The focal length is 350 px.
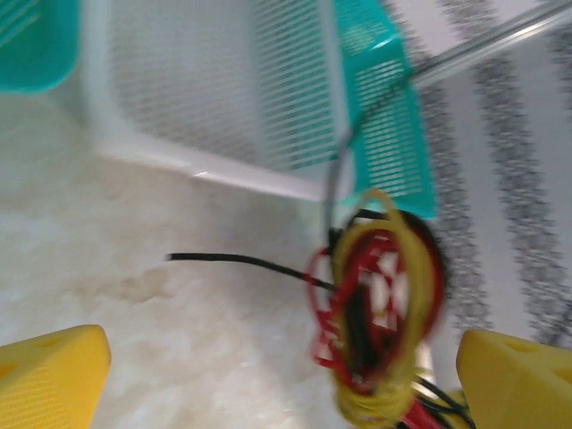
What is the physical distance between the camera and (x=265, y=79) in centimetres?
42.9

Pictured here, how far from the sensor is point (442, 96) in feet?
2.602

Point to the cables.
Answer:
(374, 303)

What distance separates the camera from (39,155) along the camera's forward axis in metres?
0.248

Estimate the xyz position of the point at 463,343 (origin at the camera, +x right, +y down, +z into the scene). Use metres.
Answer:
(0.049, 0.034, 0.093)

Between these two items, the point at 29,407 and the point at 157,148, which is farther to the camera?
the point at 157,148

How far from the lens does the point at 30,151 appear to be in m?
0.244

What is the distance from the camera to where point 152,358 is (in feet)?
0.914

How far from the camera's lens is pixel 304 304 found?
0.434 meters

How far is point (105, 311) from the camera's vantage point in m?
0.260

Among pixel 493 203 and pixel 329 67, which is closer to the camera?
pixel 329 67

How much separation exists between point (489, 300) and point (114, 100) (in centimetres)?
75.0

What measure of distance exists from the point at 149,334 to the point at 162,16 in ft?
0.992

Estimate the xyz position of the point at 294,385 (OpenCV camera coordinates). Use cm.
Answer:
(1.6, 18.8, 39.2)

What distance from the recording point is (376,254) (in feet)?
0.411

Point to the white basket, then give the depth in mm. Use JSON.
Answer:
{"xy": [224, 89], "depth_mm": 393}

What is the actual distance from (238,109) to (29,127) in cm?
21.3

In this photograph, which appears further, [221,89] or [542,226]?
[542,226]

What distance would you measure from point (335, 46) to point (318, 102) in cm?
7.1
